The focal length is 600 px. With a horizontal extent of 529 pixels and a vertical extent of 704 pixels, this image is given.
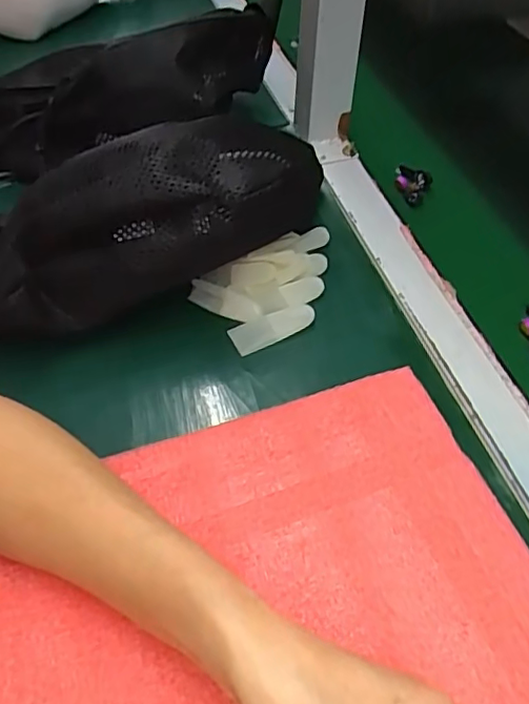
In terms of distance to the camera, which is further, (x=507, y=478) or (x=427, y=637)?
(x=507, y=478)

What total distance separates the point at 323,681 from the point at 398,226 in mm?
346

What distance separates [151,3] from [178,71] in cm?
38.9

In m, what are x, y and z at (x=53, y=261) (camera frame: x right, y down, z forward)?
(-0.128, -0.055, 0.365)

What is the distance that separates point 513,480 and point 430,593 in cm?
8.8

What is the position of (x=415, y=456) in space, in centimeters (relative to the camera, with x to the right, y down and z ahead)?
(8.5, 5.9, 33.9)

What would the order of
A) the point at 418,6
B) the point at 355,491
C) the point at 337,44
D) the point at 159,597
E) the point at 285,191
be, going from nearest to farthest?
the point at 159,597, the point at 355,491, the point at 285,191, the point at 337,44, the point at 418,6

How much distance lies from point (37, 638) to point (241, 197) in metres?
0.253

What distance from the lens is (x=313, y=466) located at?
0.337 metres

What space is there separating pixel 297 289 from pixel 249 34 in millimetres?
246

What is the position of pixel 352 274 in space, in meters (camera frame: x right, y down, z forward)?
(0.065, -0.057, 0.437)

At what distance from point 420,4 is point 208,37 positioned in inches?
12.62

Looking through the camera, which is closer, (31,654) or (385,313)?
(31,654)

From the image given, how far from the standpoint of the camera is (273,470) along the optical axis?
1.102 feet

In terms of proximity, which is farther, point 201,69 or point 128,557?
point 201,69

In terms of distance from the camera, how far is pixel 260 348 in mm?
402

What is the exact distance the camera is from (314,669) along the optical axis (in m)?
0.220

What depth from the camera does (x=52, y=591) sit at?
0.985 feet

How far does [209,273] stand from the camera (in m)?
0.427

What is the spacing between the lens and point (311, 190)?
1.368 feet

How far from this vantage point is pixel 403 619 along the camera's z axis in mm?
289

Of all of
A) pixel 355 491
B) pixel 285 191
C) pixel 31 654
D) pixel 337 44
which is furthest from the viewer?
pixel 337 44

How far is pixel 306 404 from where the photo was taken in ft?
1.198
